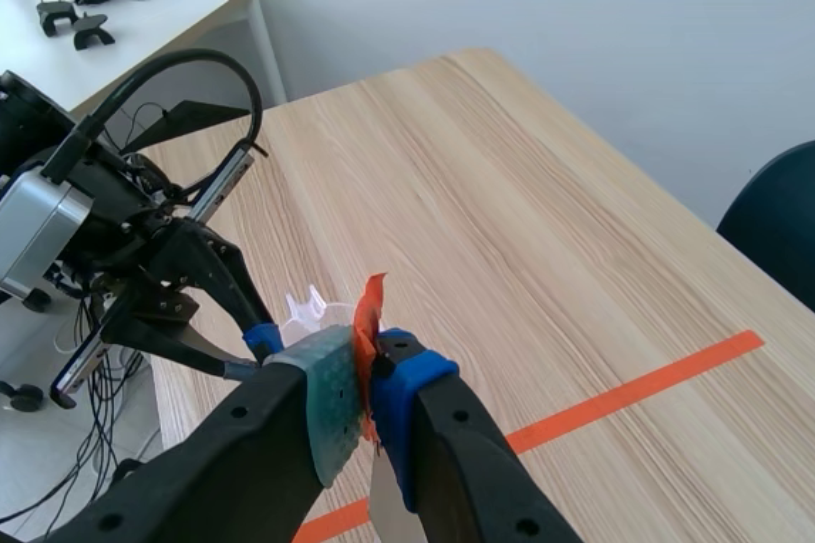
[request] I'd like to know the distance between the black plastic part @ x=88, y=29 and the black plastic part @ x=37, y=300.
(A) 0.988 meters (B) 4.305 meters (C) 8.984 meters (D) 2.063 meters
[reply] A
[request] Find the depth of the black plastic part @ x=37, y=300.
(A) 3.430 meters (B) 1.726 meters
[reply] B
